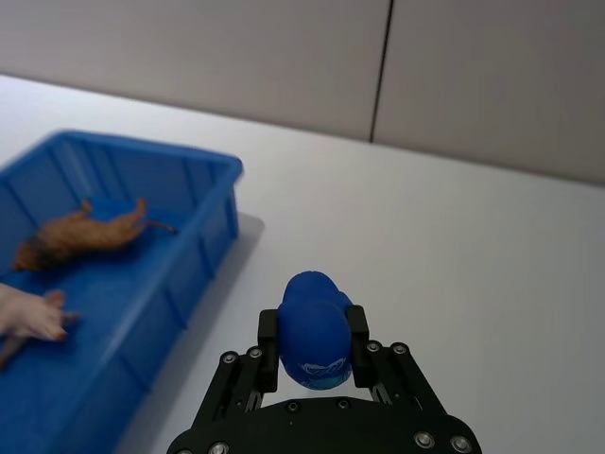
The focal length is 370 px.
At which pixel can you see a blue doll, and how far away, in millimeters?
(314, 333), 153 millimeters

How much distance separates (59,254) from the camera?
0.286m

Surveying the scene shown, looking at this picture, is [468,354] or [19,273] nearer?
[468,354]

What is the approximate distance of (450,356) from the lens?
25.4cm

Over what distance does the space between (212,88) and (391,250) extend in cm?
31.5

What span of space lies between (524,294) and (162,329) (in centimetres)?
26.9

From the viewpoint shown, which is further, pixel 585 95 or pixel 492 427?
pixel 585 95

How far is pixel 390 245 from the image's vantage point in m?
0.327

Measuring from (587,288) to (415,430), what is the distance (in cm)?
27.6

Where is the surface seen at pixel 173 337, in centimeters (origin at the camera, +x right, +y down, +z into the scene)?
(-8.7, 7.5, 25.4)

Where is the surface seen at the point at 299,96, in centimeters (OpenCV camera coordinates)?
(-0.2, -15.5, 44.3)

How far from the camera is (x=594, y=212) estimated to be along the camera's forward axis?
0.350 meters

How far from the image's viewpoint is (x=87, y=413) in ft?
0.583

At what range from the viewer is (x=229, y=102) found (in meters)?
0.481

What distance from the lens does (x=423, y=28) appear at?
0.351 m

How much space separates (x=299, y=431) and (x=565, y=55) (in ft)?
1.266

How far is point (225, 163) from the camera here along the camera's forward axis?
0.293m

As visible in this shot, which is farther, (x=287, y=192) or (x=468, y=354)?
(x=287, y=192)
